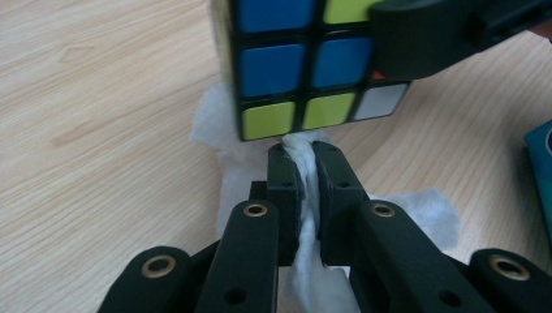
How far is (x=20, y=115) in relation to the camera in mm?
148

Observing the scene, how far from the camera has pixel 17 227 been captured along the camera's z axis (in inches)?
4.66

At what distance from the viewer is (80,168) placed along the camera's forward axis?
0.135 m

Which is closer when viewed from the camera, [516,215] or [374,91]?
[374,91]

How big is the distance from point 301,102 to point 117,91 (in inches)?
5.14

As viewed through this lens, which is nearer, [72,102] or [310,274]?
[310,274]

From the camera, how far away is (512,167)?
0.554ft

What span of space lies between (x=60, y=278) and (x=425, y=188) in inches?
6.86

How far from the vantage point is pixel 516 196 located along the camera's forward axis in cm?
15.8

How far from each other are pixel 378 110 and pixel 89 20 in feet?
0.682

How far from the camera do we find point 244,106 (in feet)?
0.252

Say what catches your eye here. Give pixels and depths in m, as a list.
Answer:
- white wipe (306,215): 0.086 m

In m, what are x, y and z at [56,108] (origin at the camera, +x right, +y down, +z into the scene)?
(-0.119, -0.026, 0.152)

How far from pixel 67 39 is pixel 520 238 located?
11.36 inches

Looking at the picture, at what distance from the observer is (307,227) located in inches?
3.28

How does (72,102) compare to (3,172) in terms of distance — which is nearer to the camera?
(3,172)

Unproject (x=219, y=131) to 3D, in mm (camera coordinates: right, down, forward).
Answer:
(-30, -14, 150)

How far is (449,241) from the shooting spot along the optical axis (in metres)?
0.126
